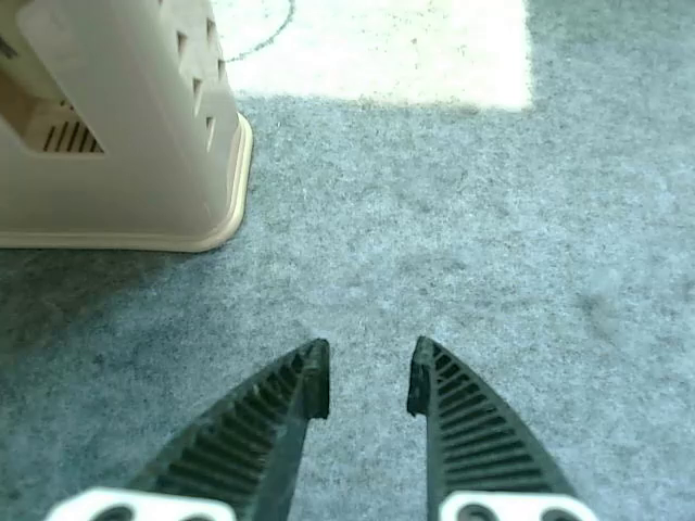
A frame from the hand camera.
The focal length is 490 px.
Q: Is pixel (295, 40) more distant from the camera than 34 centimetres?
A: nope
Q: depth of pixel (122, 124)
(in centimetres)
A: approximately 13.3 centimetres
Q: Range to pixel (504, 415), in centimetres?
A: approximately 9.3 centimetres
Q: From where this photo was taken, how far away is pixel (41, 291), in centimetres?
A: approximately 18.4 centimetres
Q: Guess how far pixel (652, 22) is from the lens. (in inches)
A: approximately 10.5 inches
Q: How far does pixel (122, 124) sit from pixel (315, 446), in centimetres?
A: approximately 11.4 centimetres
